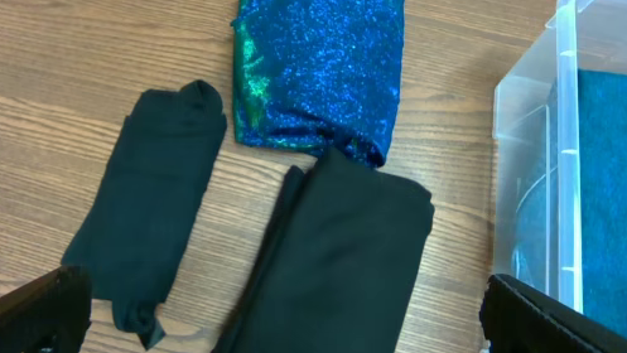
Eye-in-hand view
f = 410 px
Along where the gripper points, the separation between its tips and the container located at (x=616, y=30) is 288 millimetres.
Right now, the black cloth located at (x=130, y=238) is 293 millimetres from the gripper tips.
Centering the tool tip on the container located at (x=616, y=30) calls for a sideways translation of 286 millimetres right.
Ignoring sideways offset, the sparkly blue cloth located at (x=318, y=24) is ahead of the fingertips along the approach axis by 316 millimetres.
To reach the sparkly blue cloth located at (x=318, y=24), the hand has to go right.
